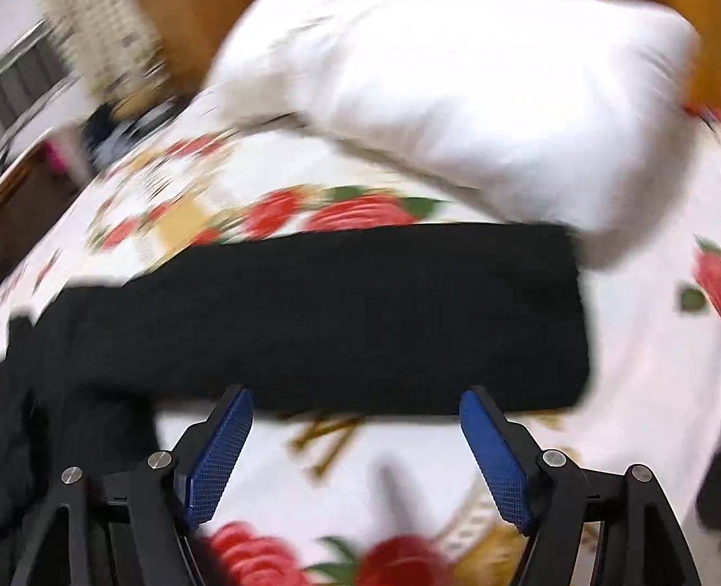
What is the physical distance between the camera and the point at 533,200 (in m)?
0.241

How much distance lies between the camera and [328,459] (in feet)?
0.679

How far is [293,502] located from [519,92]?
13.62 inches

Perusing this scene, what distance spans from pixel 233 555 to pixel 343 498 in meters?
0.094

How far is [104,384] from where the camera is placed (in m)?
0.227

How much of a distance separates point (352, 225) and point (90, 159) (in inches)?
61.76

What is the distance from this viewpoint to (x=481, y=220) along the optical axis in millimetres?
316

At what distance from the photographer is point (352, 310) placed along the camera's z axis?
0.227 metres

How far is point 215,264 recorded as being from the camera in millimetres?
305

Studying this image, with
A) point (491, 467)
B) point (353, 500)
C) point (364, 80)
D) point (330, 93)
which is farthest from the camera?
point (330, 93)

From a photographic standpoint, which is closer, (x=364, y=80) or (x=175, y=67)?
(x=364, y=80)

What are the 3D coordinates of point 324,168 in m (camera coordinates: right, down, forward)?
(-0.052, -0.180, 0.460)

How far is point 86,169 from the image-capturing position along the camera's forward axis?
0.974 m

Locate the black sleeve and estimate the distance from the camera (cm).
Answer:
[356, 320], 22.2 cm

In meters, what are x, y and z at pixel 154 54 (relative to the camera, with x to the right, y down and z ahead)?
(-1.088, -1.296, 1.193)

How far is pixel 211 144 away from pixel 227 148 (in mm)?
107

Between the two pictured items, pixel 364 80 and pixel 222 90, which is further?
pixel 222 90

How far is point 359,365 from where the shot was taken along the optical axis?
0.677 feet
